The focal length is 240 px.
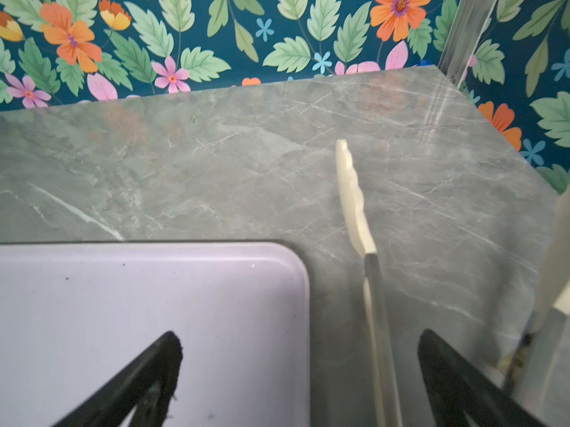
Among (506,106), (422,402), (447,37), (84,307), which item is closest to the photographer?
(422,402)

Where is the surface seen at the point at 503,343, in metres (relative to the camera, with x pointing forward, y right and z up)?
(0.145, 0.137, -0.077)

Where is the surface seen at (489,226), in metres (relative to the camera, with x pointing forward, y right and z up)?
(0.192, 0.171, -0.010)

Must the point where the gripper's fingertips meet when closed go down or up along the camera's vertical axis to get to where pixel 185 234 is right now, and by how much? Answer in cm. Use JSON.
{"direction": "up", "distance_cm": 3.0}

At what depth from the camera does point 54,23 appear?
1.167 ft

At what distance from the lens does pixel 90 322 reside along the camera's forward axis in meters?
0.182

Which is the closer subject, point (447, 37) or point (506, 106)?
point (506, 106)

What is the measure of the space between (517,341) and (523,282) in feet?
0.139

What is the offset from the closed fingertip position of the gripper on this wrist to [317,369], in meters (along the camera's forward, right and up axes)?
(0.054, 0.017, -0.043)

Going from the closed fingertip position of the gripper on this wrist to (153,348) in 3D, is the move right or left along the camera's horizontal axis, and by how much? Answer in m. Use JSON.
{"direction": "left", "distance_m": 0.048}

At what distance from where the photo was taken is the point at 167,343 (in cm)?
9.2

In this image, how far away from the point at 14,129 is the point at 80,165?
171 mm

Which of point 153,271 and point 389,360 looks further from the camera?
point 153,271

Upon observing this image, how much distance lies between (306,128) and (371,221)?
0.488ft

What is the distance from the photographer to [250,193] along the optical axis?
244mm

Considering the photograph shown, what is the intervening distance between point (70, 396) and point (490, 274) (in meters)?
0.289

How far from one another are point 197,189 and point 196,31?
263 millimetres

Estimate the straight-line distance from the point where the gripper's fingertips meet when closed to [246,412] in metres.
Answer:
0.077

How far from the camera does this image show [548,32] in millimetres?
255

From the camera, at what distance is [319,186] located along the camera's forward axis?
0.239 m

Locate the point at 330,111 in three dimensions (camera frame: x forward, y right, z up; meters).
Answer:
(0.316, 0.062, 0.130)

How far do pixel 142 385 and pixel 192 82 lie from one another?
442 mm

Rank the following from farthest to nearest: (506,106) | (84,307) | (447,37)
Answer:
1. (447,37)
2. (506,106)
3. (84,307)

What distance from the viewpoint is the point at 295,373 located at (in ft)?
0.487

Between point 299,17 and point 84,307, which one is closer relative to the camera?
point 84,307

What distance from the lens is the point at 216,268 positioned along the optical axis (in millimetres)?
196

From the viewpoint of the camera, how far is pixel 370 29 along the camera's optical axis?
35.9 centimetres
